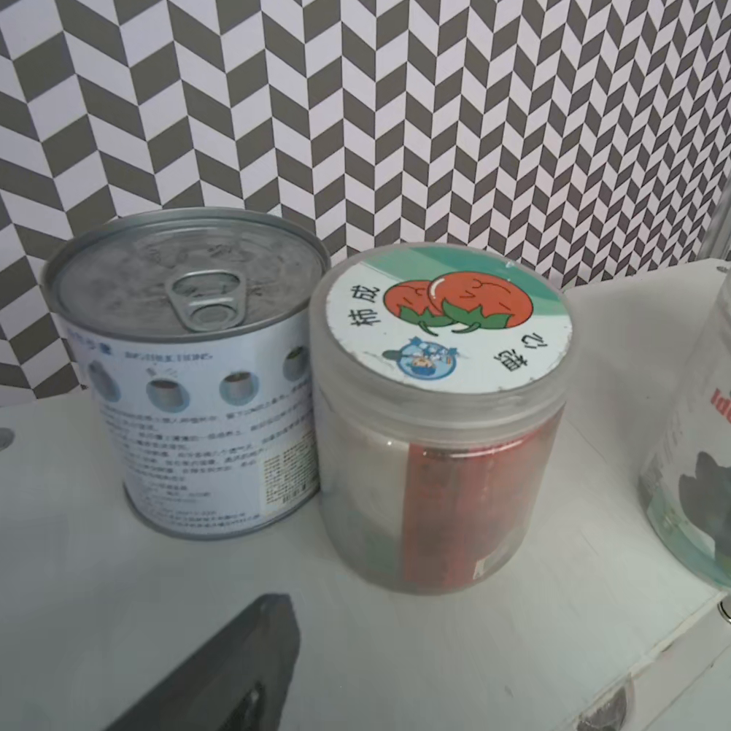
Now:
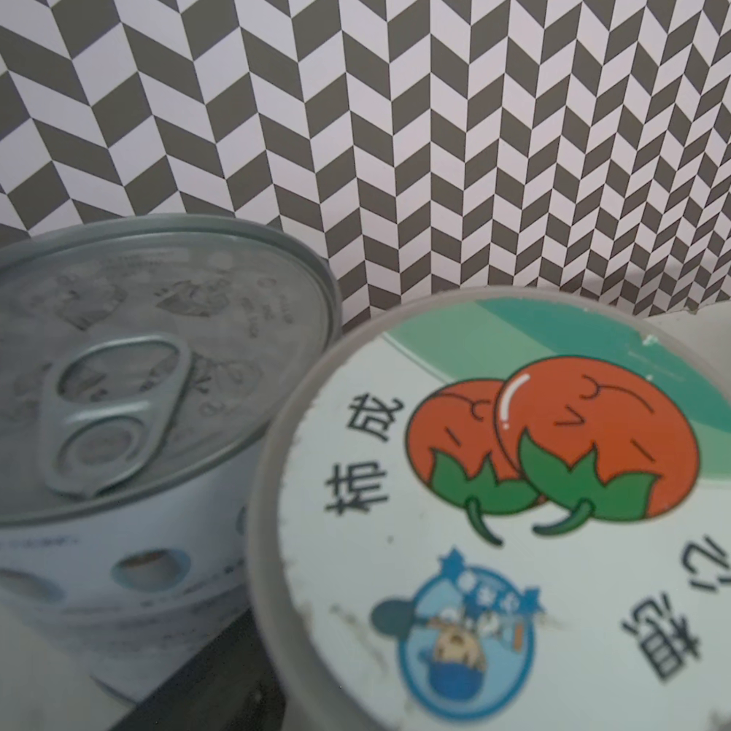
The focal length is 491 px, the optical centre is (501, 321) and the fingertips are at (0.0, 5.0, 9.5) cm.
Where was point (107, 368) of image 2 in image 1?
[197, 284]
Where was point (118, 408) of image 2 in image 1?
[215, 300]
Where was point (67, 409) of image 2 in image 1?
[186, 299]
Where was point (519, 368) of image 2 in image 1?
[438, 276]
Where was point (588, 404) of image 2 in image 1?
[476, 290]
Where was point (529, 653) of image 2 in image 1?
[453, 364]
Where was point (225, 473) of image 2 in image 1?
[286, 326]
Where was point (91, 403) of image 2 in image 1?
[197, 298]
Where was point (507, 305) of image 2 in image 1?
[430, 250]
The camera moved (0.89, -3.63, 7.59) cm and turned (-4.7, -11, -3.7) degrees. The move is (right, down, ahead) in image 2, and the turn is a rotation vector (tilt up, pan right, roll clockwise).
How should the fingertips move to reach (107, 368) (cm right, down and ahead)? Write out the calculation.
In image 1: (197, 284)
Lens distortion: small
Corrected for the turn = (197, 284) rotated by (4.7, 11, 3.7) degrees = (316, 233)
Parallax in x = 316 - 107 = 209 px
Pixels from centre = 316 - 501 = -185 px
Depth = (focal length * move right - pixels from centre * move ahead) / parallax = (491 * 0.89 - (-185) * 7.59) / 209 = (436.99 - (-1404.15)) / 209 = 1841.14 / 209 = 8.8 cm
Right of the camera = (x - centre x) * depth / focal length = (107 - 501) * 8.8 / 491 = -7.1 cm
Down from the camera = (y - centre y) * depth / focal length = (368 - 321) * 8.8 / 491 = 0.8 cm
Offset = (right, down, depth) - fingertips = (-7.1, 0.8, 8.8) - (0.0, 5.0, 9.5) = (-7.1, -4.2, -0.7) cm
If I closed now, would that point be between the fingertips? no
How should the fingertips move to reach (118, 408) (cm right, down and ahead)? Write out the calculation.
In image 1: (215, 300)
Lens distortion: small
Corrected for the turn = (215, 300) rotated by (4.7, 11, 3.7) degrees = (331, 249)
Parallax in x = 331 - 118 = 213 px
Pixels from centre = 331 - 501 = -170 px
Depth = (focal length * move right - pixels from centre * move ahead) / parallax = (491 * 0.89 - (-170) * 7.59) / 213 = (436.99 - (-1290.3)) / 213 = 1727.29 / 213 = 8.1 cm
Right of the camera = (x - centre x) * depth / focal length = (118 - 501) * 8.1 / 491 = -6.3 cm
Down from the camera = (y - centre y) * depth / focal length = (408 - 321) * 8.1 / 491 = 1.4 cm
Offset = (right, down, depth) - fingertips = (-6.3, 1.4, 8.1) - (0.0, 5.0, 9.5) = (-6.3, -3.6, -1.4) cm
If I closed now, would that point be between the fingertips? no
